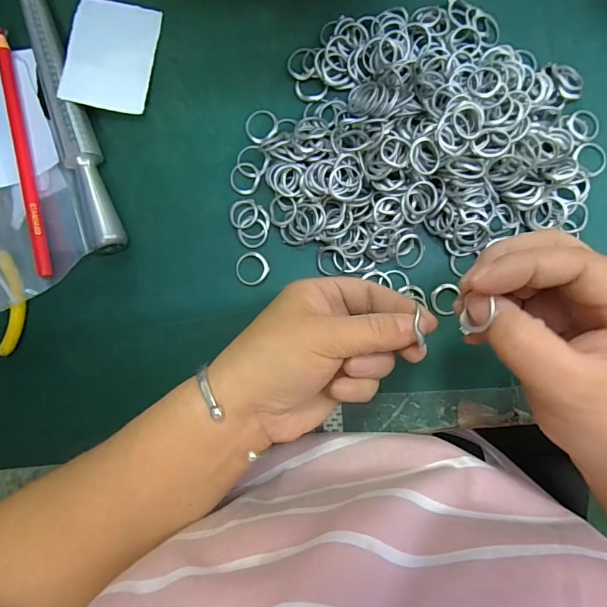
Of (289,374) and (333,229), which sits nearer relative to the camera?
(289,374)

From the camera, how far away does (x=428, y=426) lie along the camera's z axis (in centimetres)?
27.2

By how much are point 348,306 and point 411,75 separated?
15.7cm

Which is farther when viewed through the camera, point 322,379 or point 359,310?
point 359,310

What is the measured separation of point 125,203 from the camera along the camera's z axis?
0.927 ft

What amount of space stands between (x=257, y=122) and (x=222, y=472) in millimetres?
218

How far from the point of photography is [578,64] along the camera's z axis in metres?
0.270

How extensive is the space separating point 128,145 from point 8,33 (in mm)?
109

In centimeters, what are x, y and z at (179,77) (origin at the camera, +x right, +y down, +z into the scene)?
(-8.4, -15.4, 28.2)

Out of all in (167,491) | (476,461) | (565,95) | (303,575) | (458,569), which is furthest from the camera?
(565,95)

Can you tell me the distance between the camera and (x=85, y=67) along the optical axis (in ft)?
0.876

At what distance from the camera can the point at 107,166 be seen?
0.282 meters

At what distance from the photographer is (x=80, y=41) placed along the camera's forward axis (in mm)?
269

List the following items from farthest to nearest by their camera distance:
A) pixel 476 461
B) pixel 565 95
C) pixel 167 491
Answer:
1. pixel 565 95
2. pixel 476 461
3. pixel 167 491

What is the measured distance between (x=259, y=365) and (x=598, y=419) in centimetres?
14.0

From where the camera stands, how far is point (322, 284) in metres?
0.228

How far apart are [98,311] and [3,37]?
0.190 meters

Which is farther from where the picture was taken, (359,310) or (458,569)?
(359,310)

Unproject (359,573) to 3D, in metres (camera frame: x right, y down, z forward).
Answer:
(0.023, 0.113, 0.173)

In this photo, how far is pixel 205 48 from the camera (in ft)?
0.915

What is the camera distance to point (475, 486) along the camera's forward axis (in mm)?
231

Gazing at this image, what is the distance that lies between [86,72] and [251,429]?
0.247m

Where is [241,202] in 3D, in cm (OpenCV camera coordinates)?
(-4.1, -6.7, 27.6)
